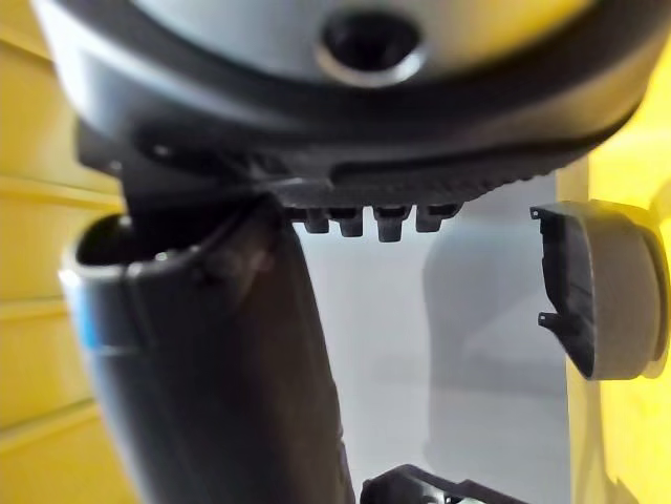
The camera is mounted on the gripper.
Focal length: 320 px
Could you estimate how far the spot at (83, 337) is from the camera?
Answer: 2.0 inches
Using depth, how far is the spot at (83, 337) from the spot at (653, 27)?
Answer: 4.1 inches
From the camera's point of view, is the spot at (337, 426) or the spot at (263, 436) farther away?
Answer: The spot at (337, 426)
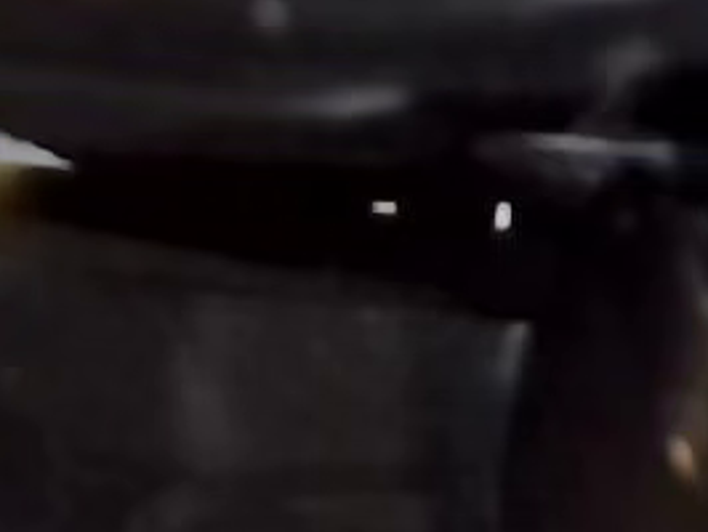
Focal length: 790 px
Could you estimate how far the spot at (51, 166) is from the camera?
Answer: 3.6 inches
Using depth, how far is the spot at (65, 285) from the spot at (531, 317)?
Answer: 1.9 inches
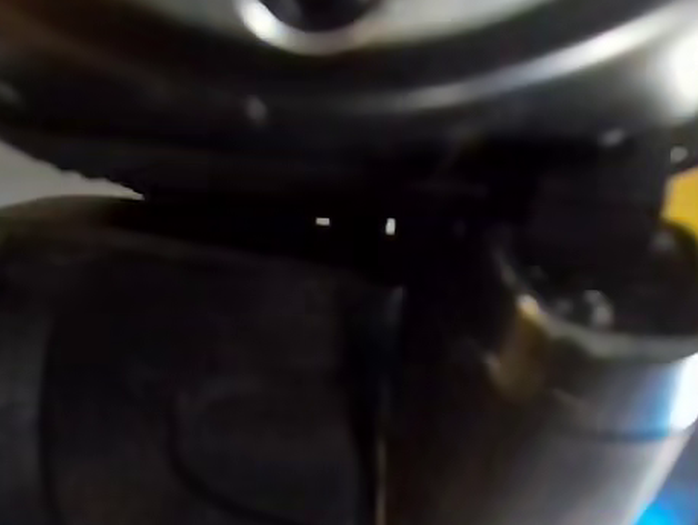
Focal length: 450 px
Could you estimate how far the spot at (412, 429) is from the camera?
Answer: 2.3 inches
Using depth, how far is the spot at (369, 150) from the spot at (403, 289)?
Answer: 0.8 inches
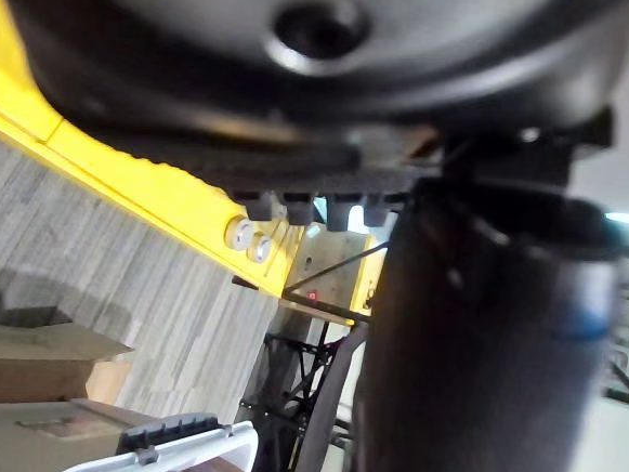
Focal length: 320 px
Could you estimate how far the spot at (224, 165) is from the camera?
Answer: 2.5 inches
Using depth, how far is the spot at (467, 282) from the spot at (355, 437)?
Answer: 1.8 inches
